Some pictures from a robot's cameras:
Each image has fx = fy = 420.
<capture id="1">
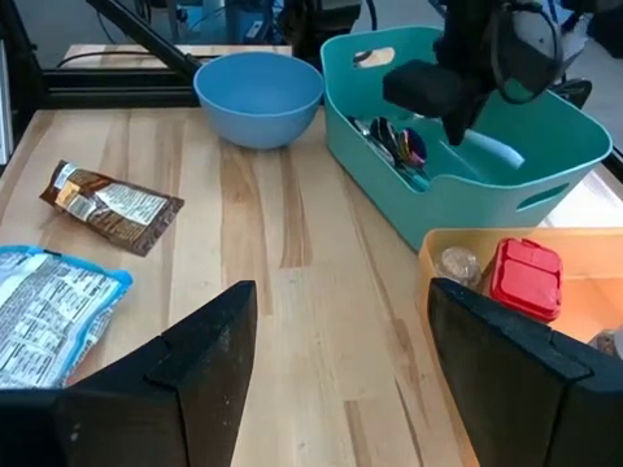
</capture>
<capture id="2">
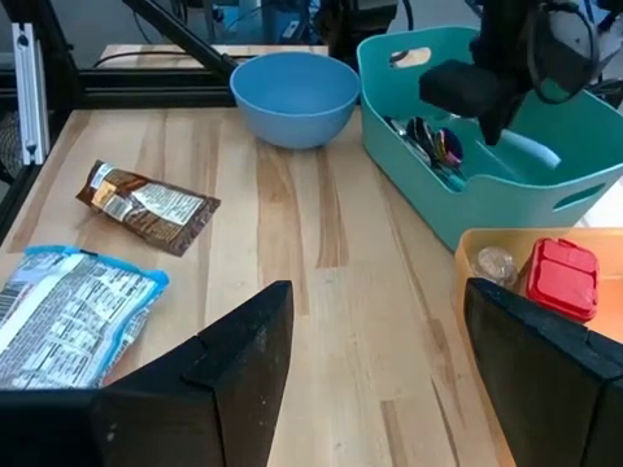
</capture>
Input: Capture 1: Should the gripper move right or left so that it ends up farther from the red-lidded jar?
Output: Left.
